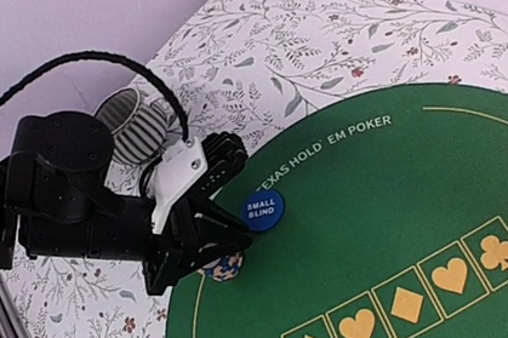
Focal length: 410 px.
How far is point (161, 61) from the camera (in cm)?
66.3
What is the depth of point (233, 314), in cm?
39.4
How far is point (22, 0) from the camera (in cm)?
53.1
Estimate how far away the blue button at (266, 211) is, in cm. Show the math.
Real size ≈ 4.7 cm
Edges: (241, 211), (284, 211)
Apparent size = 284 - 241 = 43 px
Distance from the camera = focal length * real size / apparent size = 410 * 4.7 / 43 = 44.8 cm
